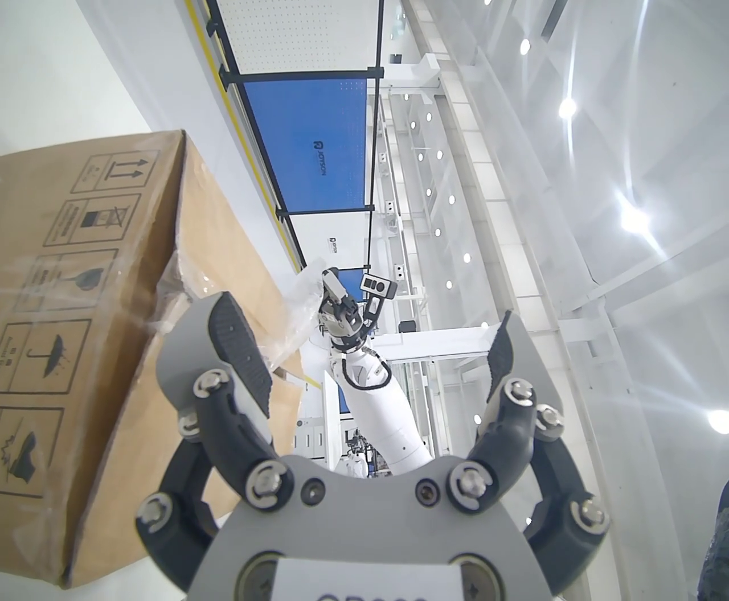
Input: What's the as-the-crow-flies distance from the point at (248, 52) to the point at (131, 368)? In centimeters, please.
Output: 255.0 centimeters
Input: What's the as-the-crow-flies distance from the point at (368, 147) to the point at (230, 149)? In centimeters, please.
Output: 130.4 centimeters
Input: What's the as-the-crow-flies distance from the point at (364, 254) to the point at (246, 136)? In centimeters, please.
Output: 231.9 centimeters
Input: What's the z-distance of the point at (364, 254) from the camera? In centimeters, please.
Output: 432.5 centimeters
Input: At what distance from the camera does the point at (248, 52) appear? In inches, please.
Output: 70.7 inches
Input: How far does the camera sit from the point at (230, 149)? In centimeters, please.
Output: 204.7 centimeters
